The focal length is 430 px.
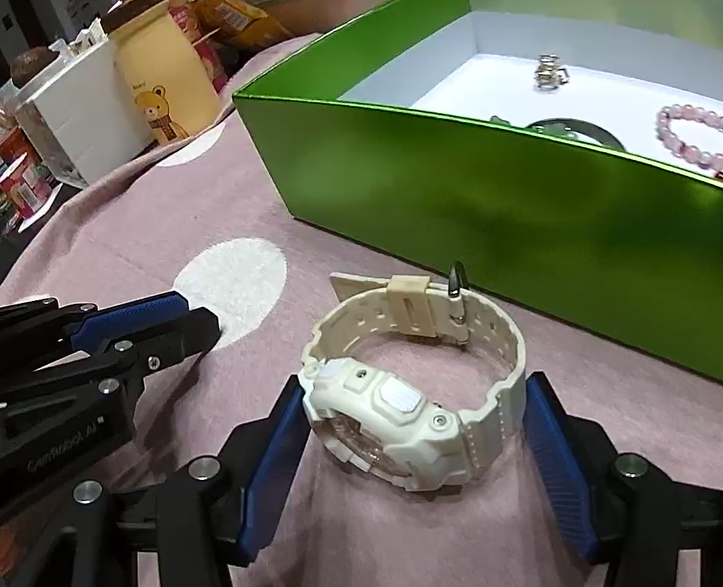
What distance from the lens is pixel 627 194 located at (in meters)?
0.084

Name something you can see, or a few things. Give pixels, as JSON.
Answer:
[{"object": "cream watch", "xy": [416, 378]}]

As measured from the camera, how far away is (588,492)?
0.064 meters

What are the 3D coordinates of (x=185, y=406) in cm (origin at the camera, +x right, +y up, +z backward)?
(-7.4, -4.7, -16.7)

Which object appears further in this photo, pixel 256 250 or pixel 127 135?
pixel 127 135

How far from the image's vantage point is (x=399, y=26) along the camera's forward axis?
0.220m

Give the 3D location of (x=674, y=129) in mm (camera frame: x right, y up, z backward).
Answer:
(169, 90, -180)

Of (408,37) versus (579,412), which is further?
(408,37)

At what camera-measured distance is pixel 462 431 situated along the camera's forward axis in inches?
3.56

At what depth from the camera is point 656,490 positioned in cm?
5.9

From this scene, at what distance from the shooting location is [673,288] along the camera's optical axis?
93mm

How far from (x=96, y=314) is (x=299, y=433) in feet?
0.376

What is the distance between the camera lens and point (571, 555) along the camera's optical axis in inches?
3.70

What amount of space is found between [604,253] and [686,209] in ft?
0.097

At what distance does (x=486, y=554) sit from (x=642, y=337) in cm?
8.2

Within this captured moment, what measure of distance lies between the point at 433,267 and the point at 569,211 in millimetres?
72

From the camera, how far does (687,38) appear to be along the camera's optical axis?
0.556ft

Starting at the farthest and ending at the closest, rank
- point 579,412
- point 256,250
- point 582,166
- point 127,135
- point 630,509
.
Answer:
1. point 127,135
2. point 256,250
3. point 579,412
4. point 582,166
5. point 630,509
